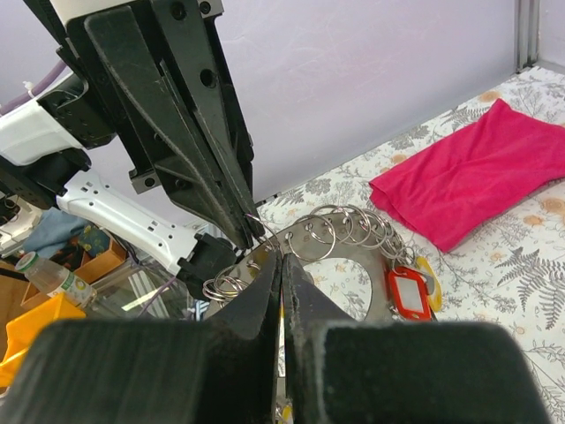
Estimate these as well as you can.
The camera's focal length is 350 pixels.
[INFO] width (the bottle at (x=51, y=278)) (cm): 6
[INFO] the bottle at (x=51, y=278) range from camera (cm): 72
